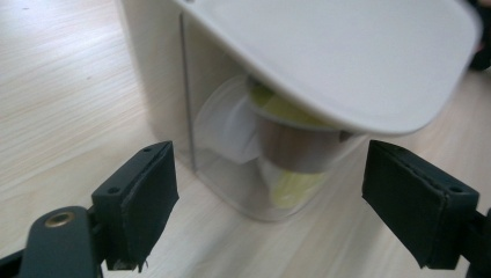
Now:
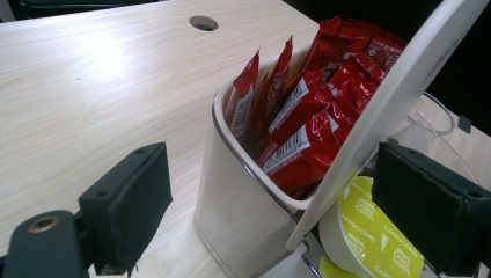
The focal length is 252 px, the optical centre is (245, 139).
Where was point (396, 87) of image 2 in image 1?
moved
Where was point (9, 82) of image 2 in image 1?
out of view
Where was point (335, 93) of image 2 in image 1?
out of view
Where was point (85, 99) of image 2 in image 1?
[31, 24]
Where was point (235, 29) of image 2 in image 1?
out of view
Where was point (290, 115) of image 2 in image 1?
out of view
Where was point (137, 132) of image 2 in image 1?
[88, 50]
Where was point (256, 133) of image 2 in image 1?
out of view
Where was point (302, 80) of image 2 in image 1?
out of view
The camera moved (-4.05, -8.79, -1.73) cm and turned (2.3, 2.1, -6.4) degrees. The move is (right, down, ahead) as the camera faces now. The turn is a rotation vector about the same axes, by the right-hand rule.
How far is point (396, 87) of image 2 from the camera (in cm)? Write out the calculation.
In image 1: it moved, so can't triangulate
Estimated depth ≈ 5.2 cm
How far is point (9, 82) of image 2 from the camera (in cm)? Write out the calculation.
In image 1: out of view, so can't triangulate
Estimated depth ≈ 26.0 cm
